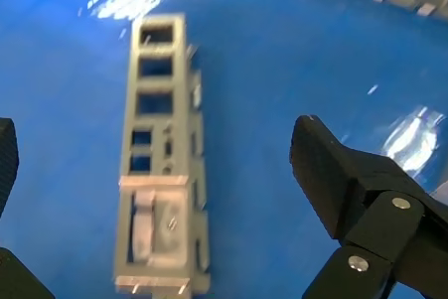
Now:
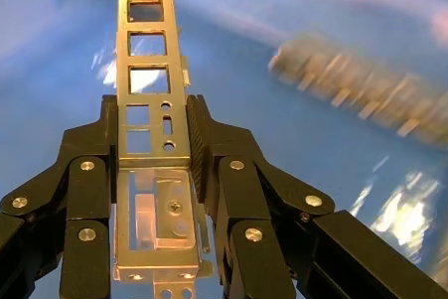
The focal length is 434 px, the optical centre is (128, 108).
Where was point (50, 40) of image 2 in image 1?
out of view
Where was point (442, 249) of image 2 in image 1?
out of view
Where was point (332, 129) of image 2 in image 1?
[338, 20]
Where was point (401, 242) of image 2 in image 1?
[419, 129]
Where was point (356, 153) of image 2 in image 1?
[365, 42]
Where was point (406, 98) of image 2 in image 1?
out of view
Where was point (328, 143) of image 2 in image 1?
[334, 34]
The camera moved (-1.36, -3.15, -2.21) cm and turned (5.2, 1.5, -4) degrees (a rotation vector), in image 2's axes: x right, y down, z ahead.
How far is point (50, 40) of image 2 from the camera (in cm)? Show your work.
In image 1: out of view, so can't triangulate
Depth ≈ 33.0 cm
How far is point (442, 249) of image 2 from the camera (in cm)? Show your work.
In image 1: out of view, so can't triangulate
Depth ≈ 20.6 cm
